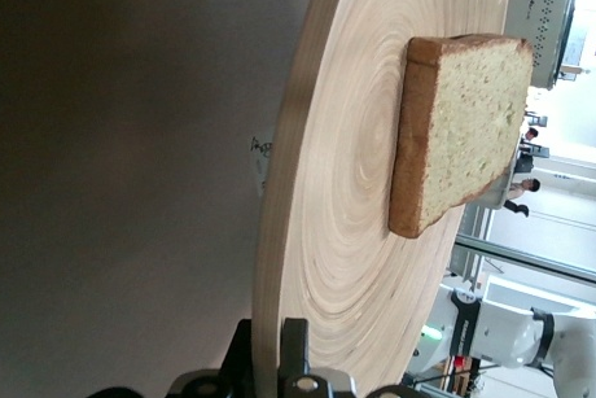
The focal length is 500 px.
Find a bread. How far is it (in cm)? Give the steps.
Location: (464, 82)
Edges: (451, 206), (472, 35)
Apparent span = sqrt((472 - 451)^2 + (206 - 35)^2) = 172 px
Actual span: about 9.3 cm
Distance = focal length * actual span / apparent span = 500 * 9.3 / 172 = 27.0 cm
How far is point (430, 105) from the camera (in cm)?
24.1
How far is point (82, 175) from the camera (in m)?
0.198
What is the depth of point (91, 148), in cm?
19.9
